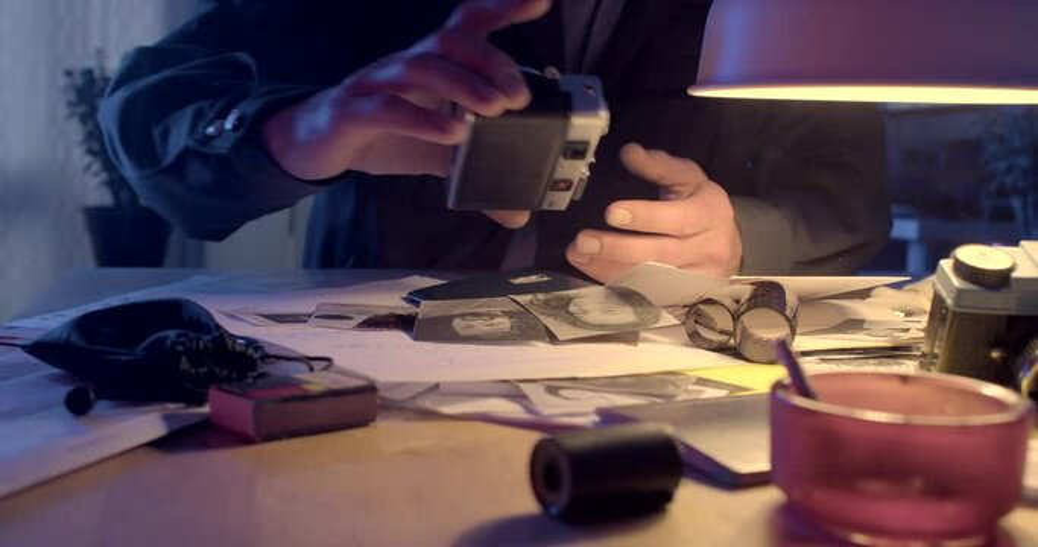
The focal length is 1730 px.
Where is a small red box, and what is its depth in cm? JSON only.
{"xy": [294, 404], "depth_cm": 66.6}
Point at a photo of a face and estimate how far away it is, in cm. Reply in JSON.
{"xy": [594, 312], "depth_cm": 84.5}
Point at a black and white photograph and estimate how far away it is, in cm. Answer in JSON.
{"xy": [620, 391], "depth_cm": 72.4}
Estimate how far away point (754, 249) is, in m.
1.041
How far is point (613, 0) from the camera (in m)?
1.189
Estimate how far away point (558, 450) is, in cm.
59.8
